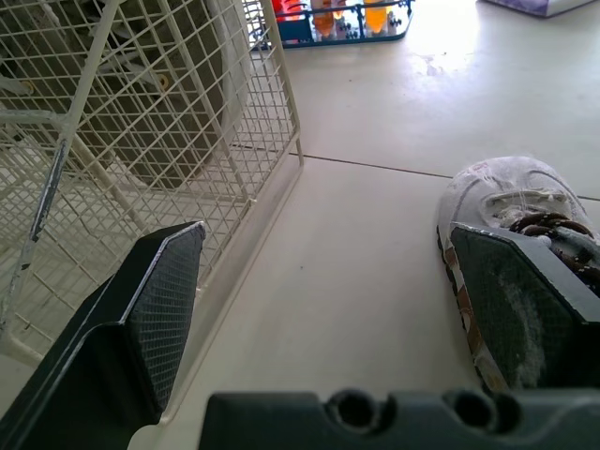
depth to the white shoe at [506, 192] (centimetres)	19
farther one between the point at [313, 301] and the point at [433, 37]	point at [433, 37]
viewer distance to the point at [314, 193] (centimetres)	29
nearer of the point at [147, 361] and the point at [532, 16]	point at [147, 361]
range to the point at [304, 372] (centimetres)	19
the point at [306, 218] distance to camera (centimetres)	27
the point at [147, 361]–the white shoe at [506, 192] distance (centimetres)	19
